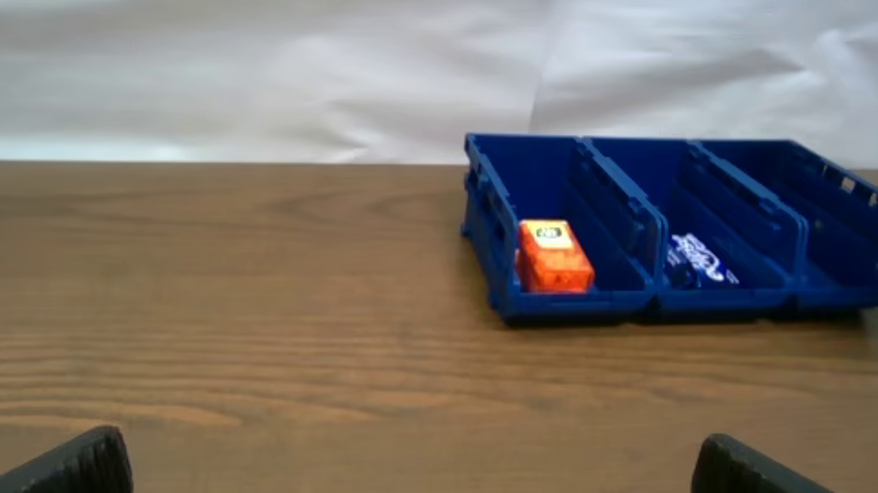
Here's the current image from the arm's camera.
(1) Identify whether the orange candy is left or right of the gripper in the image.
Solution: right
